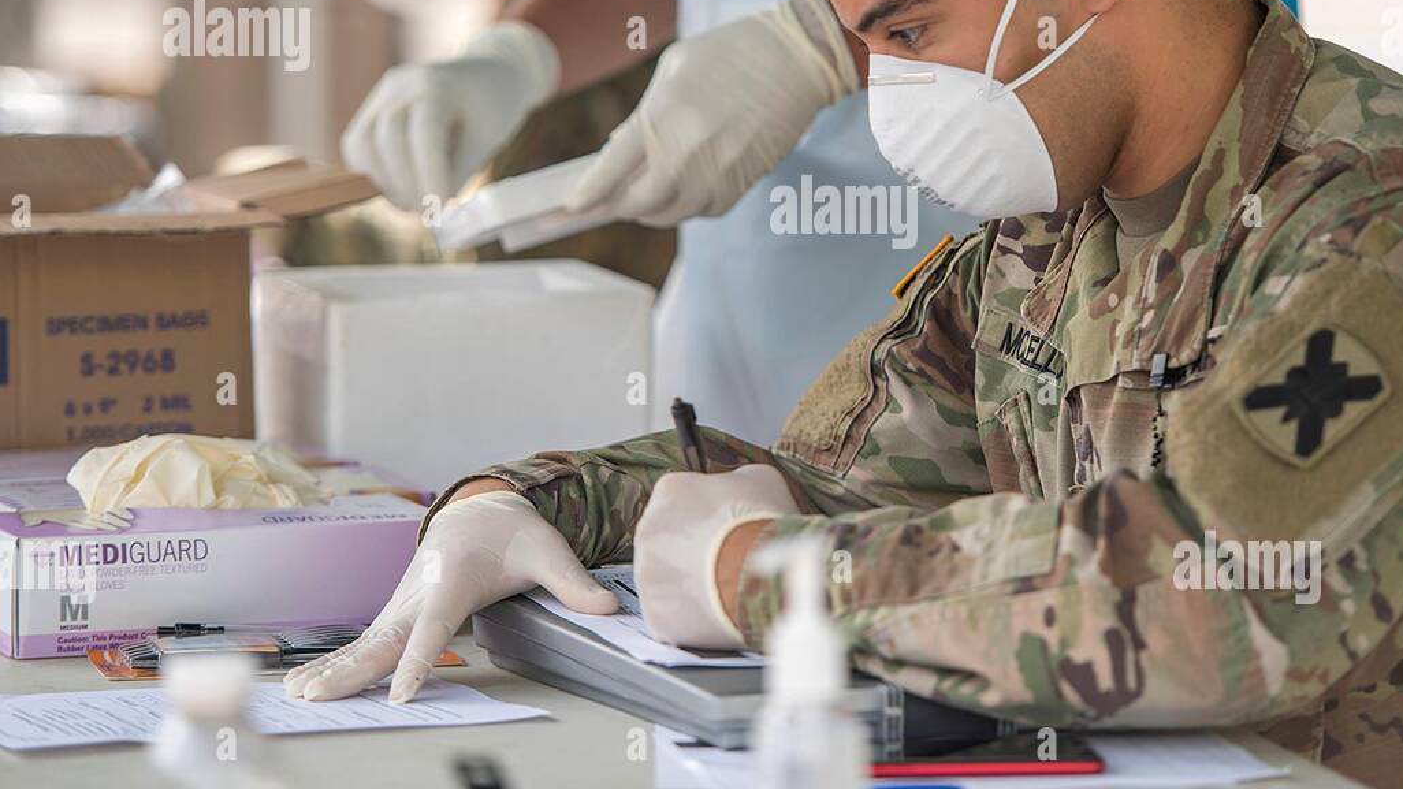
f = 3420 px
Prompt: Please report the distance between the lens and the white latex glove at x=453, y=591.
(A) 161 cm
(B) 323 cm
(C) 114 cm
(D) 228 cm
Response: A

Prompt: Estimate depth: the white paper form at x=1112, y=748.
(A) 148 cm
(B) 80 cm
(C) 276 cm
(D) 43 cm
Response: A

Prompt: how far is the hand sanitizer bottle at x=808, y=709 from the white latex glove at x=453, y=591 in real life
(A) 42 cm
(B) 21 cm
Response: A

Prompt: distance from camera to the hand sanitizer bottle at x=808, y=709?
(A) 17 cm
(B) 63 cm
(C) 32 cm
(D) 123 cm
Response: D

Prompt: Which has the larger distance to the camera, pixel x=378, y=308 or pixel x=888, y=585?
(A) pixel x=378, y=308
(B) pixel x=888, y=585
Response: A

